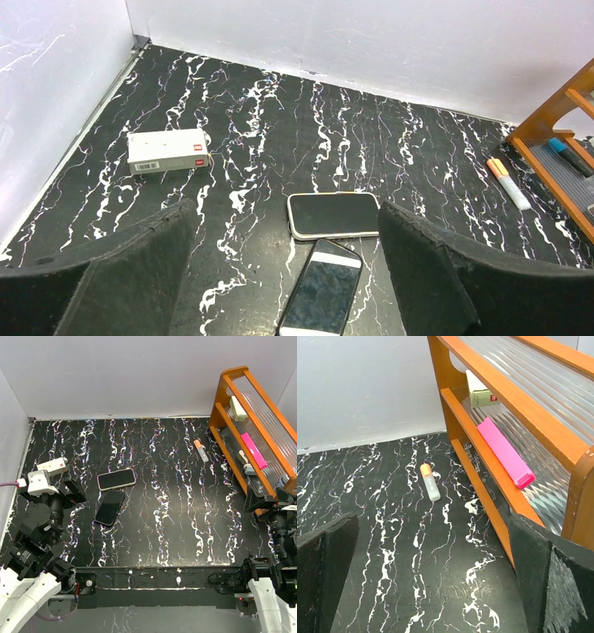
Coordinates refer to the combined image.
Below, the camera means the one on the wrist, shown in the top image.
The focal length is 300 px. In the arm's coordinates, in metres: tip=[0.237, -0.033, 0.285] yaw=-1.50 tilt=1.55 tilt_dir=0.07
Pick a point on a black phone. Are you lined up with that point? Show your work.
Black phone: at (333, 214)
Where the gripper would land if lowered straight down: (240, 326)
Offset right in the image ≈ 0.126 m
Offset up in the image ≈ 0.161 m
Image right, in the arm's axes = (cos(yaw), sin(yaw)) = (cos(-1.50), sin(-1.50)) = (0.071, -0.997)
Image up, in the arm's axes = (-sin(yaw), cos(yaw)) = (0.997, 0.071)
Move = offset right × image right + offset up × image up = 0.126 × (0.071, -0.997) + 0.161 × (0.997, 0.071) = (0.169, -0.114) m
Goal = tip + move = (0.237, -0.033) + (0.169, -0.114) = (0.406, -0.147) m
Length of the move = √(0.169² + (-0.114)²) = 0.204 m
Lined up (within 0.02 m)? 0.204 ≥ 0.02, so no
